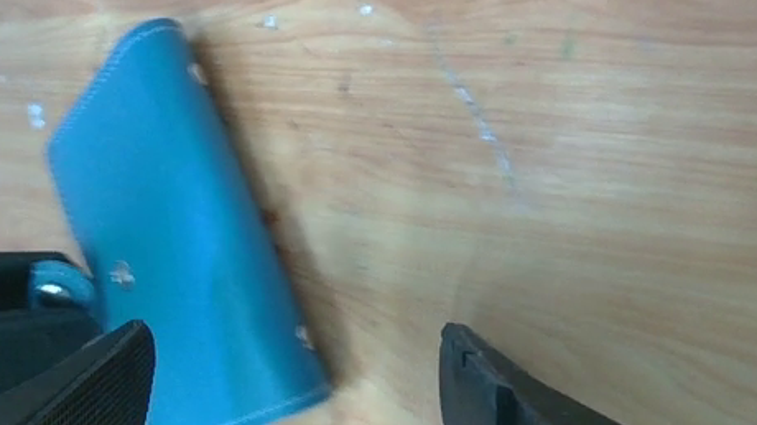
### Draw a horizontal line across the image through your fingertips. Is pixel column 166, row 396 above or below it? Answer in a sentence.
In the image, pixel column 166, row 396 is below the fingertips.

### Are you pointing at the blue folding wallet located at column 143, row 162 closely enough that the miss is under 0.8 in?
No.

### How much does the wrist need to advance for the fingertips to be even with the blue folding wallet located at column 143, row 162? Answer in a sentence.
The remaining forward travel before the fingers are even with the blue folding wallet located at column 143, row 162 is 5 cm.

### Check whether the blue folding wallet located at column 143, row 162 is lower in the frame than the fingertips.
No.

